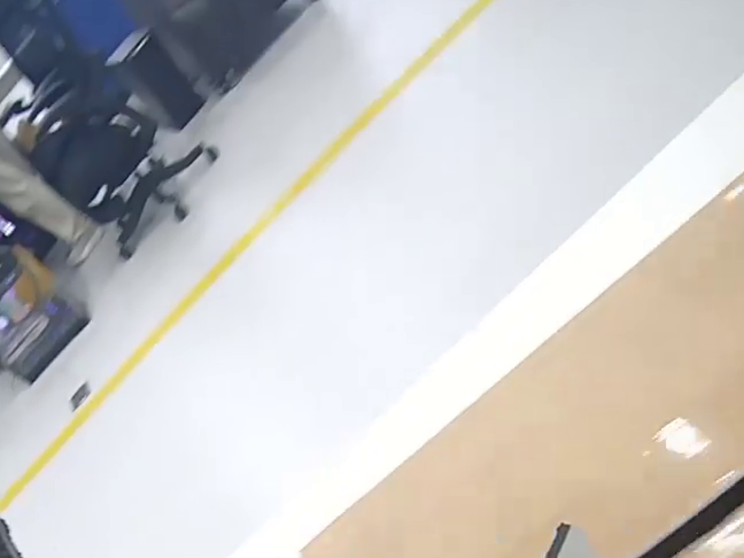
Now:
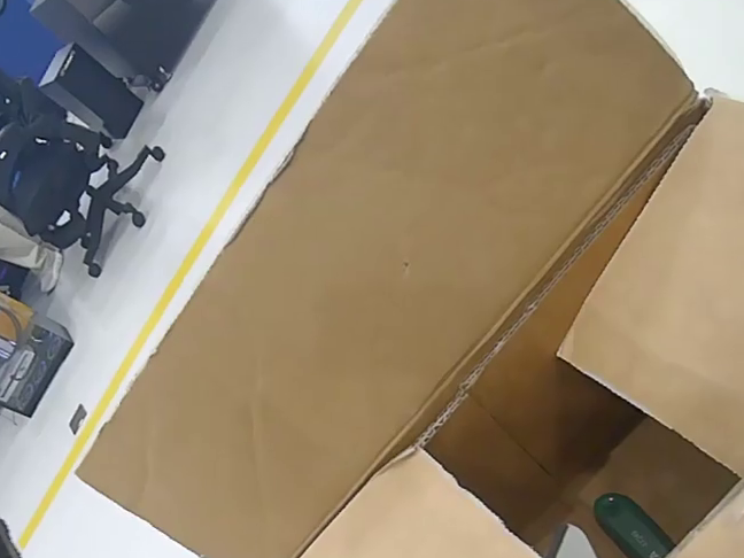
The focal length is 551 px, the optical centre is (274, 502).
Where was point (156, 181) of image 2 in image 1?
[204, 180]
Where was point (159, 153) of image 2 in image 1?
[211, 153]
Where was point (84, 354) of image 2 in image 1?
[98, 332]
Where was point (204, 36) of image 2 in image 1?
[278, 51]
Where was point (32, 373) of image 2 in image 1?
[42, 341]
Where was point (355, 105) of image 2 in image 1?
moved
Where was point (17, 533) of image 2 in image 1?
out of view
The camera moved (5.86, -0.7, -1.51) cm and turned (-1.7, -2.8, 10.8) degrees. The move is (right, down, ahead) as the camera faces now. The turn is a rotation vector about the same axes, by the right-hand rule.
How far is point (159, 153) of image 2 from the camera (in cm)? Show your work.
Same point in image 1: (211, 153)
Lens distortion: too large to triangulate
Depth by eye ≈ 251.4 cm
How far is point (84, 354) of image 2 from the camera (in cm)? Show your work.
Same point in image 1: (98, 332)
Lens distortion: small
Corrected for the turn = (98, 332) rotated by (1.7, 2.8, -10.8) degrees = (96, 350)
Shift in x = 96 - 84 = 12 px
Pixels from centre = 96 - 274 = -178 px
Depth = (focal length · move right - pixels from centre · move ahead) / shift = (551 · 5.86 - (-178) · (-1.51)) / 12 = (3228.86 - 268.78) / 12 = 2960.08 / 12 = 246.7 cm
